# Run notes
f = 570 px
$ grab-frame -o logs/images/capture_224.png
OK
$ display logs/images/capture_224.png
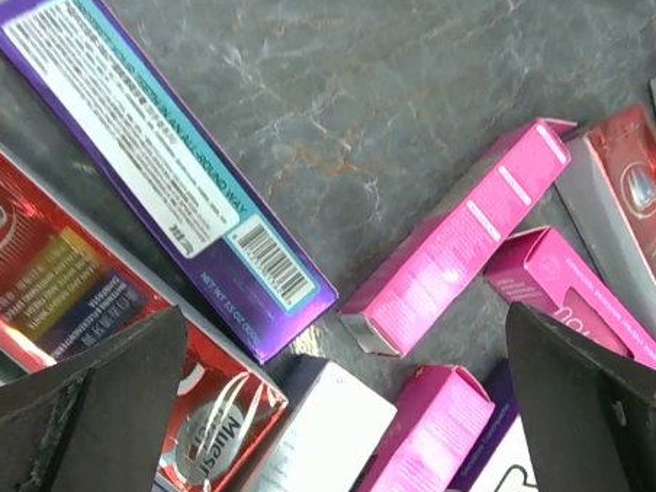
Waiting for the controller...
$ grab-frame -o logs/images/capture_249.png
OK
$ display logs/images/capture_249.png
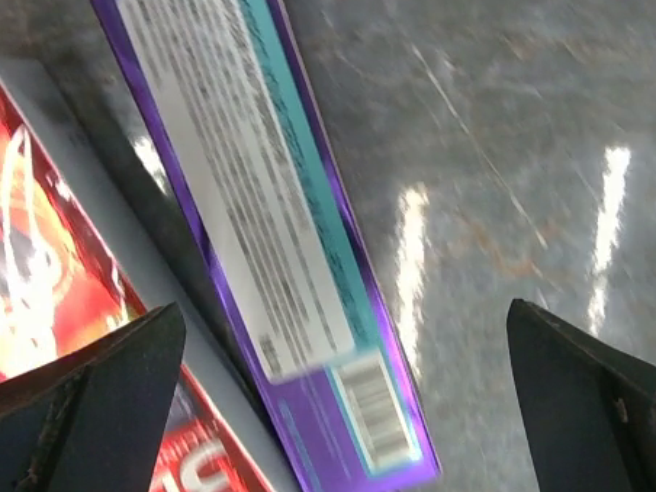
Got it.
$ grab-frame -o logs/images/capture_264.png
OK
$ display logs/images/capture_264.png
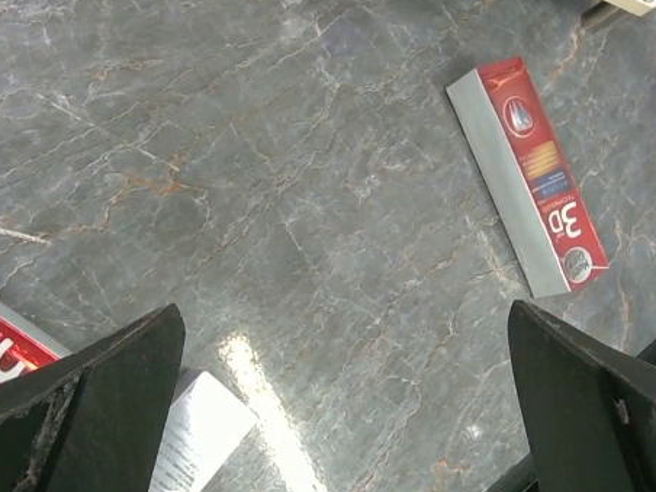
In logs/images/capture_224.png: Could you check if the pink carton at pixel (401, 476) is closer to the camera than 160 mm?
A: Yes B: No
B
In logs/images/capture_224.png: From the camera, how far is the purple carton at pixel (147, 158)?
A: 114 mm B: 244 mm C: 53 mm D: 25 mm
B
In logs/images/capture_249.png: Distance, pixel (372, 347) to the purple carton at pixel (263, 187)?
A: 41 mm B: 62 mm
B
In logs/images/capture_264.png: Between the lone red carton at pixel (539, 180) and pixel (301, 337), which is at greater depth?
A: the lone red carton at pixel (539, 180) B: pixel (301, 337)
A
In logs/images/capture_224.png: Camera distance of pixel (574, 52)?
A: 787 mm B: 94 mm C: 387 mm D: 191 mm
C
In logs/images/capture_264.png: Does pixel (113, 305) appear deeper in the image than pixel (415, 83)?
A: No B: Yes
A
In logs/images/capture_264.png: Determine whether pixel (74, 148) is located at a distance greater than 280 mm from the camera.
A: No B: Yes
B
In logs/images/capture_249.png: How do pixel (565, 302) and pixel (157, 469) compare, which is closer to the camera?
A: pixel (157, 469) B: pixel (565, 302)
A
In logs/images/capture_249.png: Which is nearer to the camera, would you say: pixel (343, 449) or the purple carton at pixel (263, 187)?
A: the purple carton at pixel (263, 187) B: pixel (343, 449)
A
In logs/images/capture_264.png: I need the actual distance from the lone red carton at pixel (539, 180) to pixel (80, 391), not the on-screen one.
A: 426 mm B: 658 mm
A
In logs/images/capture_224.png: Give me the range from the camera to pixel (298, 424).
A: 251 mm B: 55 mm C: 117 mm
A
